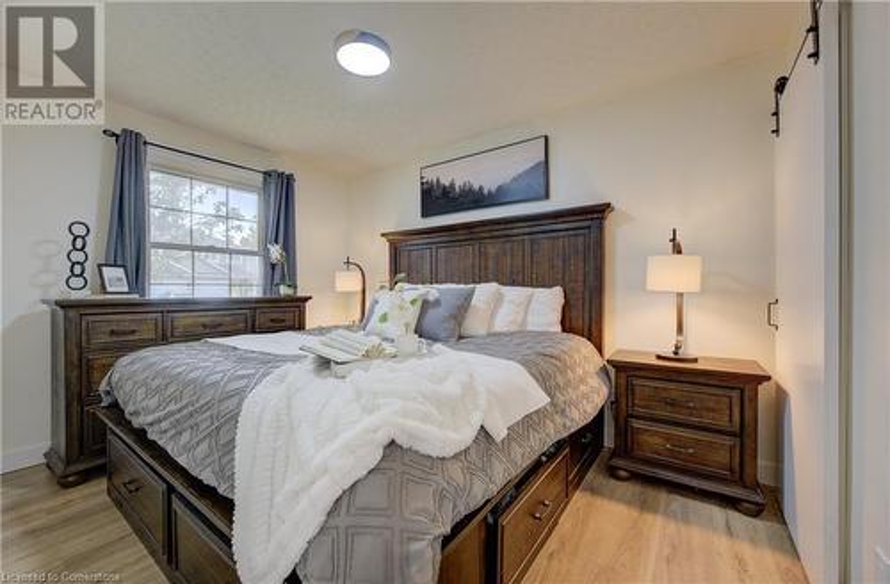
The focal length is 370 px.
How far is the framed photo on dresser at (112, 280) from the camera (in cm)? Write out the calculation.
Opposite edges: (99, 278), (127, 278)
True span: about 19.7 cm
Apparent span = 127 - 99 = 28 px
Distance from the camera = focal length * true span / apparent span = 370 * 19.7 / 28 = 260.3 cm
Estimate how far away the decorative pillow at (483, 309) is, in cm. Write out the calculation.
Opposite edges: (490, 282), (472, 337)
True span: about 40.9 cm
Apparent span = sqrt((490 - 472)^2 + (337 - 282)^2) = 58 px
Distance from the camera = focal length * true span / apparent span = 370 * 40.9 / 58 = 260.9 cm
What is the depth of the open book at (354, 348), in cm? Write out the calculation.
Opposite edges: (300, 347), (396, 347)
True span: about 37.6 cm
Apparent span = 396 - 300 = 96 px
Distance from the camera = focal length * true span / apparent span = 370 * 37.6 / 96 = 144.9 cm
